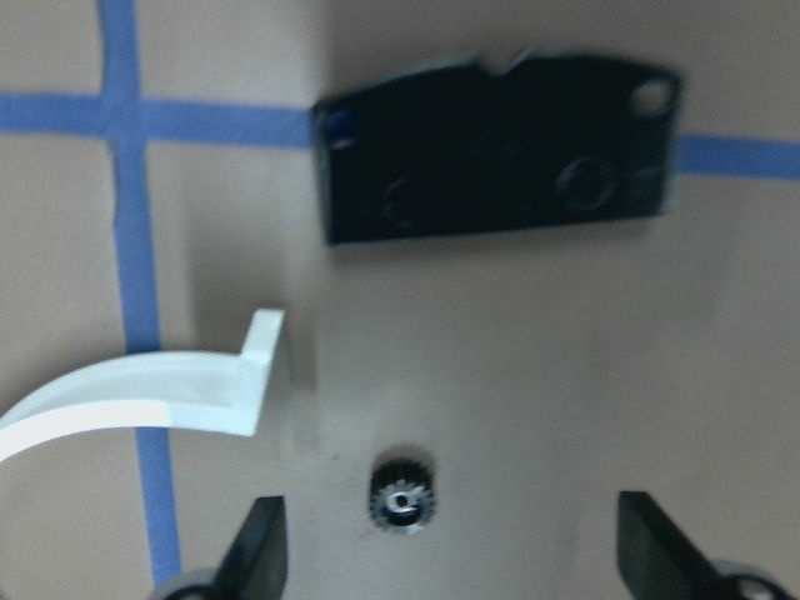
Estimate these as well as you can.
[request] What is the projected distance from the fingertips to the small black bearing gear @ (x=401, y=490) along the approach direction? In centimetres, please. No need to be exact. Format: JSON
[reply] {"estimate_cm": 2}
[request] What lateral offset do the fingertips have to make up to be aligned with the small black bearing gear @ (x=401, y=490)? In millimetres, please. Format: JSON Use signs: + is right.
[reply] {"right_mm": -13}
